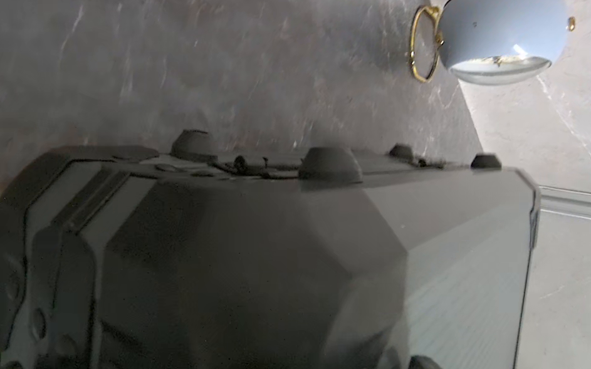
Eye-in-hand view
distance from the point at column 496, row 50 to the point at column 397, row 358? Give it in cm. Around 31.4 centimeters.
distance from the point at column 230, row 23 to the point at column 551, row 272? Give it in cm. Around 85.3 centimeters.
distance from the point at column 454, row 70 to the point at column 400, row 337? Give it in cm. Around 33.6 centimeters.
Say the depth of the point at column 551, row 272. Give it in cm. The camera is 86.2 centimeters from the point at column 551, row 272.
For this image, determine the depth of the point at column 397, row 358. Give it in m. Around 0.100 meters.
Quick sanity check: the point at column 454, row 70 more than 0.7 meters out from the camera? no
